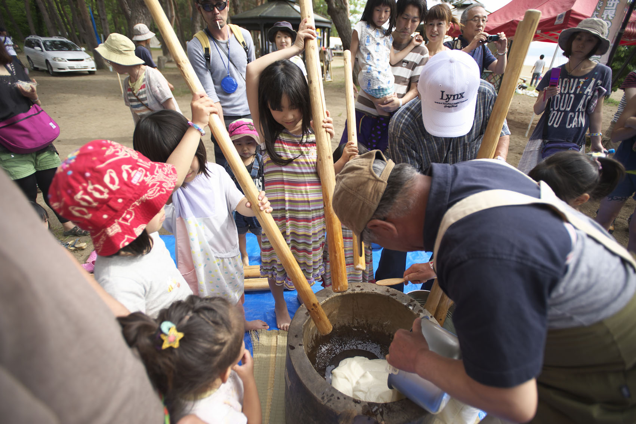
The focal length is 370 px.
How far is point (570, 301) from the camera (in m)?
0.683
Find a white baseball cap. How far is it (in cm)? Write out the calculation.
Pixel: (449, 93)
Edges: (445, 136), (452, 50)
Span in the image = √((452 − 445)² + (136 − 50)²) = 86 px
True span ≈ 27.6 cm
Depth = focal length × true span ÷ span in the image = 370 × 27.6 ÷ 86 = 118.7 cm
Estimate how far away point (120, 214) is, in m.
0.850
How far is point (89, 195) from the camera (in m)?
0.788
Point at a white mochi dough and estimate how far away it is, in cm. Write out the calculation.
Pixel: (364, 380)
Edges: (334, 368), (403, 395)
Span in the image = √((403 − 334)² + (395 − 368)²) = 74 px
True span ≈ 22.0 cm
Depth = focal length × true span ÷ span in the image = 370 × 22.0 ÷ 74 = 110.0 cm
